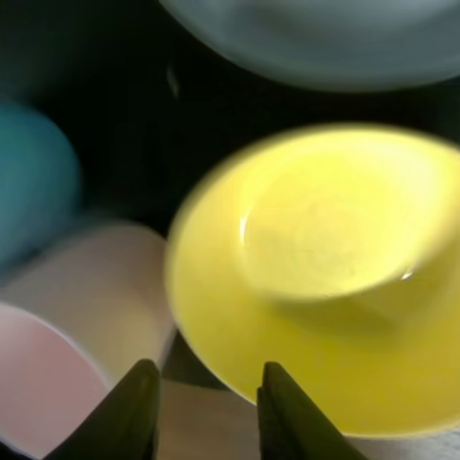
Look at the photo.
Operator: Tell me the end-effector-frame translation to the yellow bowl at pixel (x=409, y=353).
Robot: Right: 3.3 in, down: 1.8 in and forward: 2.4 in.
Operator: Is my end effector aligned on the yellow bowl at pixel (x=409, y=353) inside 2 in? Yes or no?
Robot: No.
